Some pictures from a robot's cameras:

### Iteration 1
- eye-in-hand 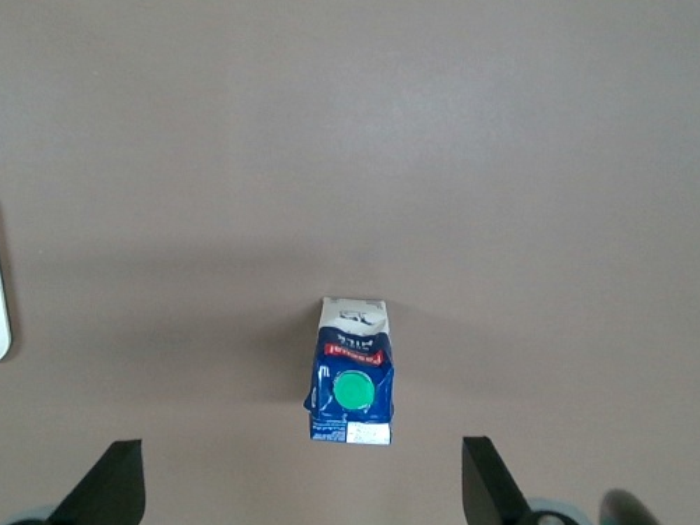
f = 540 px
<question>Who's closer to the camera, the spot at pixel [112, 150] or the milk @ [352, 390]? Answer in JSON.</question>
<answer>{"answer": "milk @ [352, 390]"}</answer>
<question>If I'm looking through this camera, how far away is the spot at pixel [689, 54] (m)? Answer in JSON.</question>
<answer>{"answer_m": 0.624}</answer>

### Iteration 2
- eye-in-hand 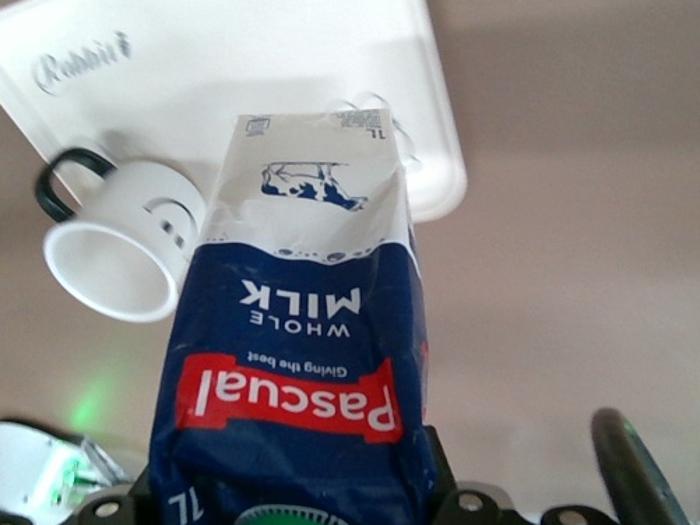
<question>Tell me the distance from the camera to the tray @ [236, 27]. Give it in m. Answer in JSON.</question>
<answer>{"answer_m": 0.329}</answer>
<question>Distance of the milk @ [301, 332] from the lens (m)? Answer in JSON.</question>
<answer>{"answer_m": 0.149}</answer>
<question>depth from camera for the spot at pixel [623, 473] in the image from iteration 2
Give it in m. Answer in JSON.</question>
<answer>{"answer_m": 0.107}</answer>
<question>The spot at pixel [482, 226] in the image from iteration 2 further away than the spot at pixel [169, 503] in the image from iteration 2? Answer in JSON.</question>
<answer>{"answer": true}</answer>

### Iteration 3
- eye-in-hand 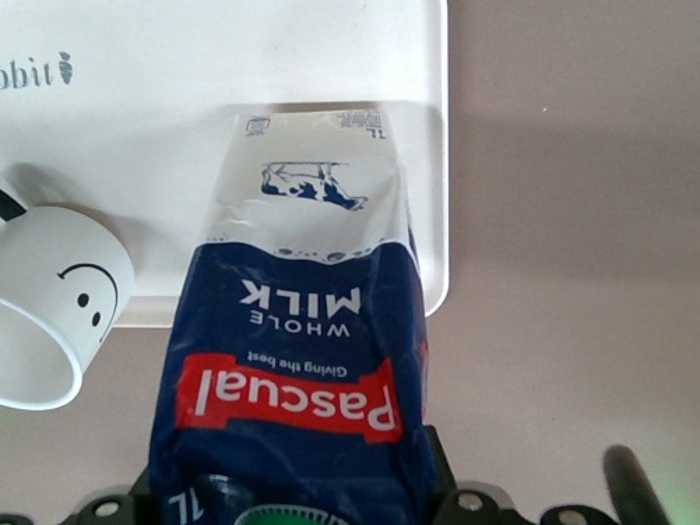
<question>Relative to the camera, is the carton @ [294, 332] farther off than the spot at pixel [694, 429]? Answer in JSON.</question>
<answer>{"answer": false}</answer>
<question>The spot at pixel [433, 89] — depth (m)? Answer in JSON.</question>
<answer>{"answer_m": 0.263}</answer>

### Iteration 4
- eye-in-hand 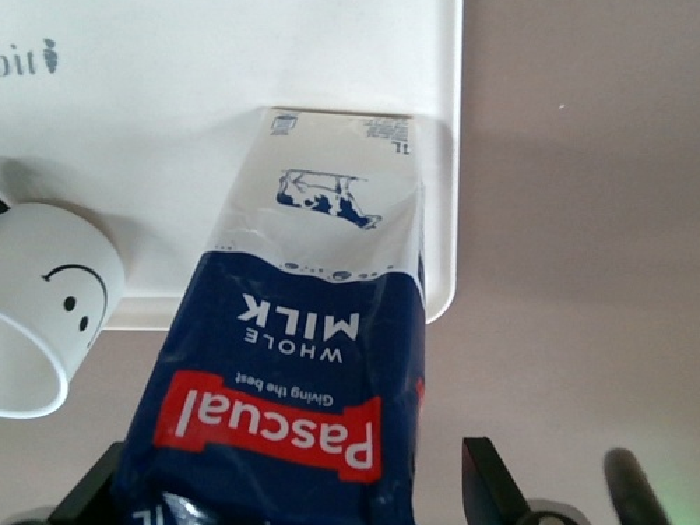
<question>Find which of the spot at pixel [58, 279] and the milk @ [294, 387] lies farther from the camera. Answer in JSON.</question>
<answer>{"answer": "spot at pixel [58, 279]"}</answer>

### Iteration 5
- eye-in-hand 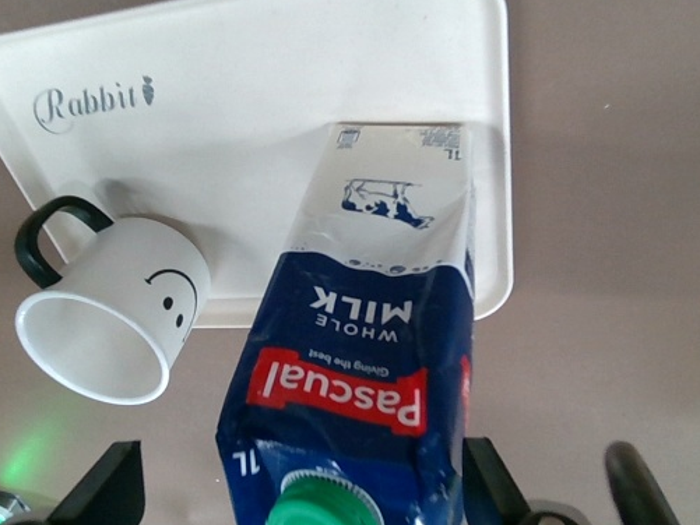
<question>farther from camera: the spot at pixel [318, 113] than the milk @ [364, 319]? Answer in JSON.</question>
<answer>{"answer": true}</answer>
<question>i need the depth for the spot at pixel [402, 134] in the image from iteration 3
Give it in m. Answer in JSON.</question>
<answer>{"answer_m": 0.279}</answer>
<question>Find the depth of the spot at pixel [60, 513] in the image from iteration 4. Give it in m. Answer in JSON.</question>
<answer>{"answer_m": 0.114}</answer>
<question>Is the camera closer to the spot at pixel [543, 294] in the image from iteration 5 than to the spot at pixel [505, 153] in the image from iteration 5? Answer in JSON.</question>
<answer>{"answer": false}</answer>
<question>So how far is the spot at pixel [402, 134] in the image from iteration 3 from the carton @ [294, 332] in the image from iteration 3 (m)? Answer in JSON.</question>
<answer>{"answer_m": 0.161}</answer>
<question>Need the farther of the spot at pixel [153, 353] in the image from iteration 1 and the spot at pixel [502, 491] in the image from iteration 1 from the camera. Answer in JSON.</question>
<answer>{"answer": "spot at pixel [153, 353] in the image from iteration 1"}</answer>
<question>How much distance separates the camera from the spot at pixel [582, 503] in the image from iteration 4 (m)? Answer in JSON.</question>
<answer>{"answer_m": 0.461}</answer>
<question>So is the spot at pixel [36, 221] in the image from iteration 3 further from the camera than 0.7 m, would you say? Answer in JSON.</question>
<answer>{"answer": false}</answer>
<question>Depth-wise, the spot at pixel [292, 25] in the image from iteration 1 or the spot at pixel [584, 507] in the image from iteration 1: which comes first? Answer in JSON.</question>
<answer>{"answer": "spot at pixel [292, 25] in the image from iteration 1"}</answer>
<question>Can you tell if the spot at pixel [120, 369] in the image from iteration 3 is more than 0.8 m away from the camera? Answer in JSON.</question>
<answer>{"answer": false}</answer>
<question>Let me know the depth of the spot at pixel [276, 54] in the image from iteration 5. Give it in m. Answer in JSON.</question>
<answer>{"answer_m": 0.278}</answer>
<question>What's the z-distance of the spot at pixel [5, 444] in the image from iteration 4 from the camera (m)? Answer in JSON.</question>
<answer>{"answer_m": 0.503}</answer>
